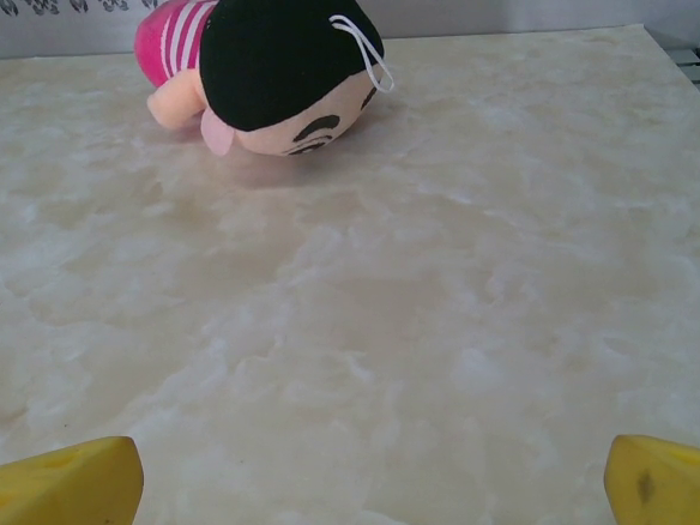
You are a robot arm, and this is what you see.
> Is the gripper more to the left than the plush doll seen at x=270, y=68 is? Return JSON.
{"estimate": false}
> Along the approach axis only, how far from the fingertips to the plush doll seen at x=270, y=68 (centimeters)? Return JSON.
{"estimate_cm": 20.0}
> For the plush doll seen at x=270, y=68, give the up-or-down offset from the gripper's boresight in the wrist image. Answer in centimeters. Return JSON. Use signs: + is up.
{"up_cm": 6.7}
